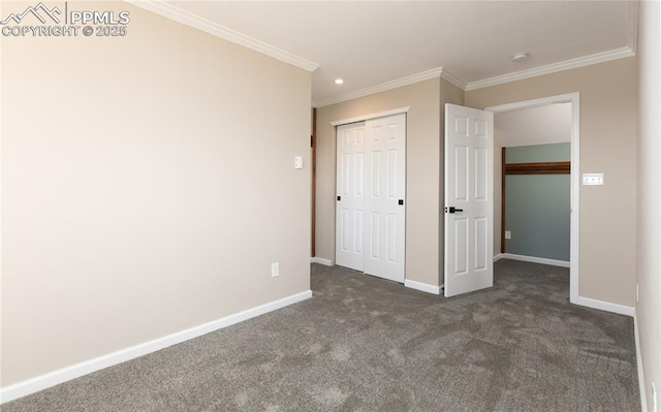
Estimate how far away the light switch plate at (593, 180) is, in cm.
302.6
